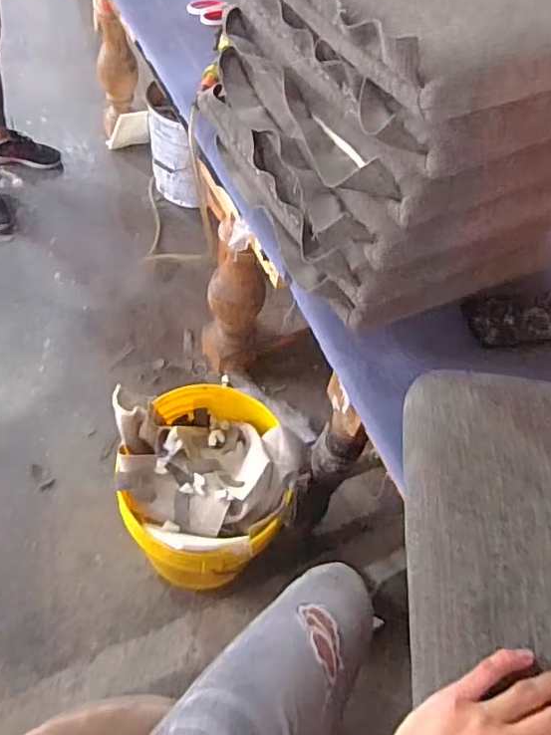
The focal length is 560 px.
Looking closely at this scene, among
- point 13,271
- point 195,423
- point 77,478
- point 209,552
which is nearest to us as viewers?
point 209,552

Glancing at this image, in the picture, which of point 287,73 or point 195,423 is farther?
point 195,423

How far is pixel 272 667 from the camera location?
2.061 ft

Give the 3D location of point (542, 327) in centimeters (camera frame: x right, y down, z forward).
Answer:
(36.3, -6.1, 77.6)

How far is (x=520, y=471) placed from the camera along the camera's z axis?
59.8 centimetres

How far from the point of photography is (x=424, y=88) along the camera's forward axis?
47.5 centimetres

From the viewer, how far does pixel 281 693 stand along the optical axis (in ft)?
2.02

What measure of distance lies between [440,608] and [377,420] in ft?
0.75

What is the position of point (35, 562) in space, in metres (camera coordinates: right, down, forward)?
(-0.506, 0.397, 1.225)

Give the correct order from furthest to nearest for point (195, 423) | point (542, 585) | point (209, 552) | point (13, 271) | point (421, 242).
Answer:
point (13, 271), point (195, 423), point (209, 552), point (421, 242), point (542, 585)

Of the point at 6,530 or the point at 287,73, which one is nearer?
the point at 287,73

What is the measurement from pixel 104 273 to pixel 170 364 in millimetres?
389

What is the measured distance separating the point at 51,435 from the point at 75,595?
0.37 metres

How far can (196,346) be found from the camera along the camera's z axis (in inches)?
60.86

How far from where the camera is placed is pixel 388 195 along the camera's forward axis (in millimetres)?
568

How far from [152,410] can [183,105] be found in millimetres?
567

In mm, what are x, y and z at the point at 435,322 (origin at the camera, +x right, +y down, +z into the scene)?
(216, -67, 766)

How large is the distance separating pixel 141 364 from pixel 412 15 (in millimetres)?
1135

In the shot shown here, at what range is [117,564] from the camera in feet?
4.12

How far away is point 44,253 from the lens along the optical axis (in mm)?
1644

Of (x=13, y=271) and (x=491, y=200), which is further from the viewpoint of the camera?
(x=13, y=271)

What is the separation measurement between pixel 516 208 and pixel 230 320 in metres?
0.79

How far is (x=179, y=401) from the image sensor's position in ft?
3.71
